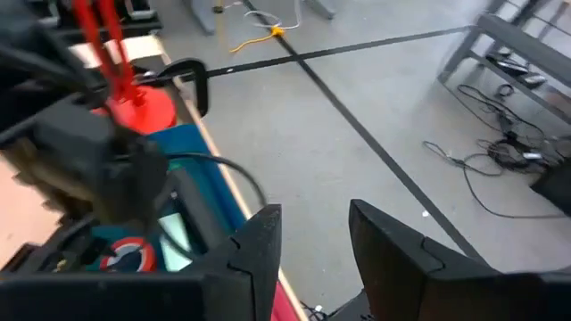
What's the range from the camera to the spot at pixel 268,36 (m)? I'd estimate 2.334 metres.
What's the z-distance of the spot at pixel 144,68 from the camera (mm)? Estimated at 567 millimetres.
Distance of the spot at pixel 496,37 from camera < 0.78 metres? No
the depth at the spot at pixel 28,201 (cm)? Roughly 39.9 centimetres.
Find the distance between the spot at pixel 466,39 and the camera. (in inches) Maybe 83.8 inches.
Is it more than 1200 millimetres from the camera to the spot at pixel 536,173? Yes
